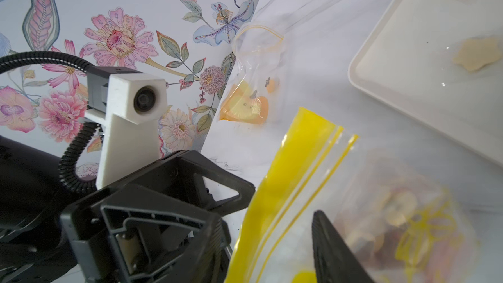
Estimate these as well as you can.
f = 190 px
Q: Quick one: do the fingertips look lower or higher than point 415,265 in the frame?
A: In the frame, the fingertips appear higher than point 415,265.
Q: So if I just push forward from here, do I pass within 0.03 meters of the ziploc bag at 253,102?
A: no
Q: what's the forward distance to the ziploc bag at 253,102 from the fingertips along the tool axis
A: 12.5 inches or so.
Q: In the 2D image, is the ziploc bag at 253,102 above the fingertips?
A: Yes.
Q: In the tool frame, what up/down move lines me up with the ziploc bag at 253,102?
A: You'd move 2.4 inches down.
